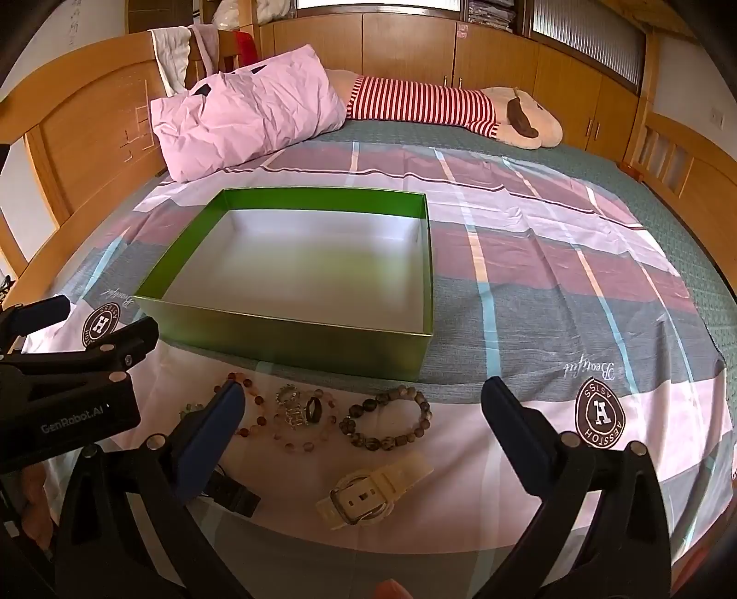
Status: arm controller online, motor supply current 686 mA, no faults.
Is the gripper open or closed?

It is open.

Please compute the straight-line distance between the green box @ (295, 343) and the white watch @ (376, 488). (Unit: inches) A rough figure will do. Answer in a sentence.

The direct distance between the green box @ (295, 343) and the white watch @ (376, 488) works out to 5 inches.

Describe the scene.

A bed with a striped sheet holds an open, empty green box with a white inside. In front of it lie several beaded bracelets, a cream watch and a small black item, with the gripper's jaws on either side. A pink pillow and a long plush toy in red and white stripes rest at the far end, near wooden cabinets.

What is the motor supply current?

The motor supply current is 686 mA.

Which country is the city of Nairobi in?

Kenya

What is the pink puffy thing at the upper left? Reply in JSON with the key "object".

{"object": "pillow"}

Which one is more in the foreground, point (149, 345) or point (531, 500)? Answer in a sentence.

Between point (149, 345) and point (531, 500), the one more in the foreground is point (149, 345).

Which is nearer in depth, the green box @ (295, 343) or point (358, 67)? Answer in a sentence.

Of the green box @ (295, 343) and point (358, 67), nearest the camera position is the green box @ (295, 343).

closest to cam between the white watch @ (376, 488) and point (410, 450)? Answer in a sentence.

Of the white watch @ (376, 488) and point (410, 450), nearest the camera position is the white watch @ (376, 488).

